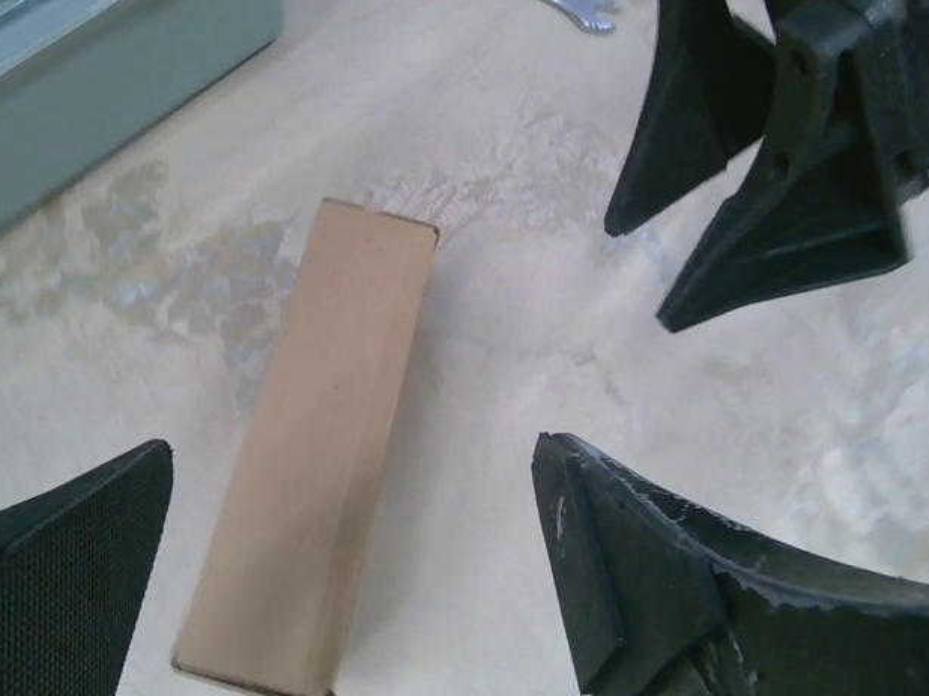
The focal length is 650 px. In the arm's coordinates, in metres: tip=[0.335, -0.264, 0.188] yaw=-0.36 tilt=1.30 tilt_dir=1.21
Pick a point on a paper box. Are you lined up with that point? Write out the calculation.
Paper box: pixel (328, 456)
Going straight down, the gripper lands at: (369, 515)
Gap right in the picture ≈ -0.015 m
Gap up in the picture ≈ 0.020 m
Picture right, in the arm's axes = (cos(yaw), sin(yaw)) = (cos(-0.36), sin(-0.36)) = (0.936, -0.352)
Picture up, in the arm's axes = (-sin(yaw), cos(yaw)) = (0.352, 0.936)
Move = gap right · picture right + gap up · picture up = -0.015 · (0.936, -0.352) + 0.020 · (0.352, 0.936) = (-0.007, 0.024) m
New position = tip + move = (0.335, -0.264) + (-0.007, 0.024) = (0.328, -0.240) m
Distance to move = √((-0.007)² + 0.024²) = 0.025 m
Lined up (within 0.02 m)? 0.025 ≥ 0.02, so no
